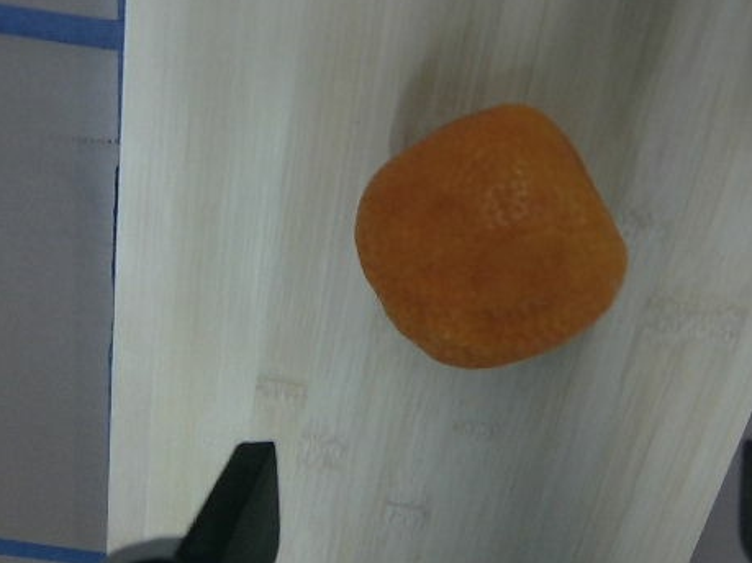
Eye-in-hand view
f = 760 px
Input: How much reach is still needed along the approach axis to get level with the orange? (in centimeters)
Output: approximately 3.6 centimetres
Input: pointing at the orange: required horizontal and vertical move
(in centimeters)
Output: left by 0.0 centimetres and up by 3.9 centimetres
